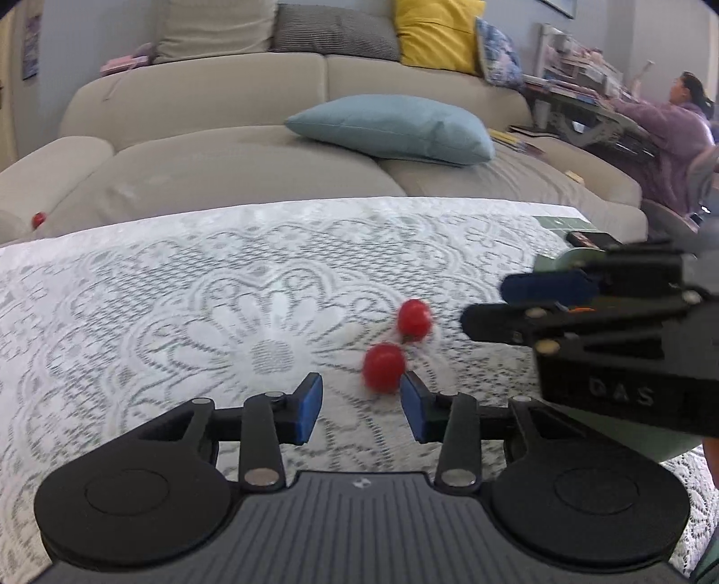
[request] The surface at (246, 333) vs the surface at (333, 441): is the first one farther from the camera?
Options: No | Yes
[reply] Yes
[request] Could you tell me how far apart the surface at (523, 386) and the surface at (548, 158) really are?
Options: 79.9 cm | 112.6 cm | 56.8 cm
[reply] 112.6 cm
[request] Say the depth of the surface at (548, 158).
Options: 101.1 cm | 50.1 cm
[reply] 101.1 cm
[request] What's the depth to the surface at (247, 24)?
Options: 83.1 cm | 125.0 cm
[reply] 83.1 cm
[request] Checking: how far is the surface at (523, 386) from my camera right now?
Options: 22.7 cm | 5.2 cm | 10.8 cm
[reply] 22.7 cm
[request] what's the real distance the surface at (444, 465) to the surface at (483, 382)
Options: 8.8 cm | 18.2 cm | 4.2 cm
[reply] 18.2 cm
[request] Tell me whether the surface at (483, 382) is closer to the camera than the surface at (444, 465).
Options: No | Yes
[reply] No
